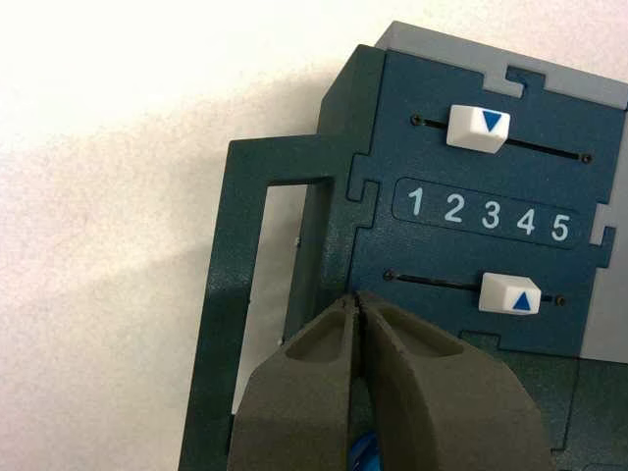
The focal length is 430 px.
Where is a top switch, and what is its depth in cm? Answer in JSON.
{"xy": [477, 127], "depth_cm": 14.3}
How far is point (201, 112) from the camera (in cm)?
21.2
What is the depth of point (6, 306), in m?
0.204
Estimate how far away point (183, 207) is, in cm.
21.5
